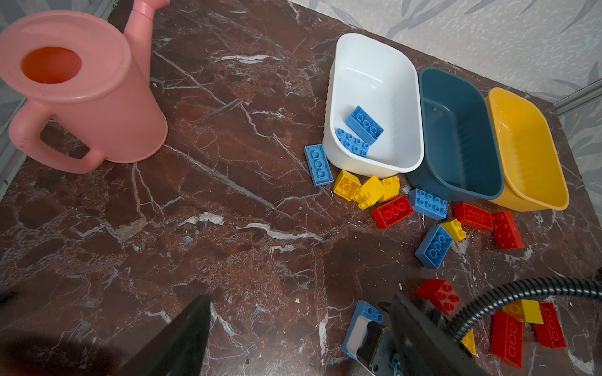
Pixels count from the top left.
Operator: Does dragging the blue oblong lego located at column 435, row 244 rightward take it away from the middle of the image?
(A) no
(B) yes
Robot: B
Operator: A scanner reads this picture one horizontal line at a time, beginning with the bottom line. Which of the blue brick located at column 362, row 124 or the yellow block located at column 371, row 192 does it reach first?
(A) the blue brick
(B) the yellow block
Robot: B
